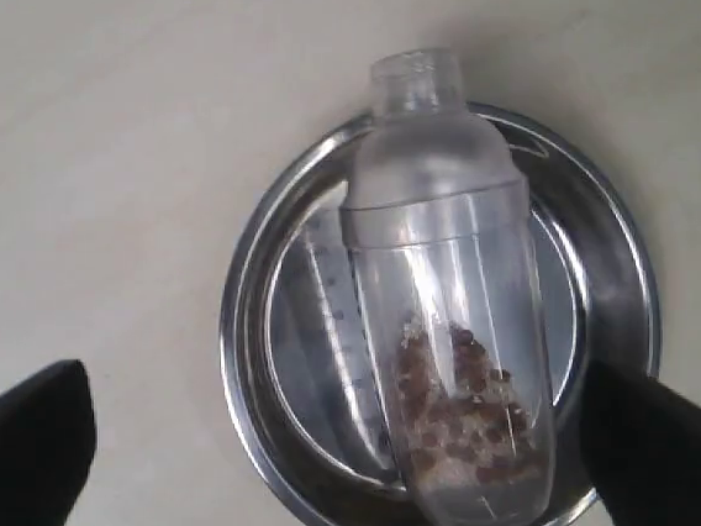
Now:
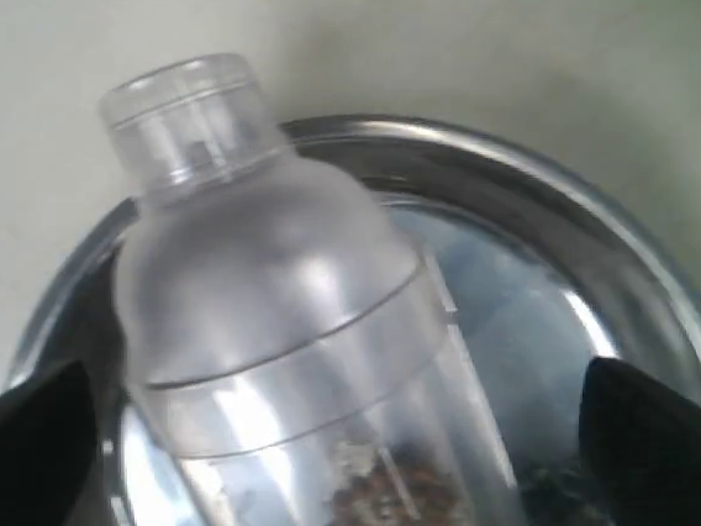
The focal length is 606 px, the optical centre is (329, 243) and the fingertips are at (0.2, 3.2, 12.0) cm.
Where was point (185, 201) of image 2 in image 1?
[406, 121]
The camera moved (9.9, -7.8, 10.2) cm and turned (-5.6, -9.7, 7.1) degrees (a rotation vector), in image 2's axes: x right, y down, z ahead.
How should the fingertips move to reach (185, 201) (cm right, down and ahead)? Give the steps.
Match in image 1: (406, 121)
Lens distortion: small
With the camera's turn undone = (406, 121) rotated by (5.6, 9.7, -7.1) degrees = (496, 37)
Parallax in x = 496 - 185 = 311 px
Pixels from centre = 496 - 329 = 167 px
Depth = (focal length × move right - pixels from centre × move ahead) / parallax = (606 × 9.9 - 167 × 10.2) / 311 = (5999.4 - 1703.4) / 311 = 4296 / 311 = 13.8 cm
Right of the camera = (x - centre x) × depth / focal length = (185 - 329) × 13.8 / 606 = -3.3 cm
Down from the camera = (y - centre y) × depth / focal length = (201 - 243) × 13.8 / 606 = -1.0 cm
Offset = (right, down, depth) - fingertips = (-3.3, -1.0, 13.8) - (0.2, 3.2, 12.0) = (-3.5, -4.2, 1.8) cm
Between the fingers? no
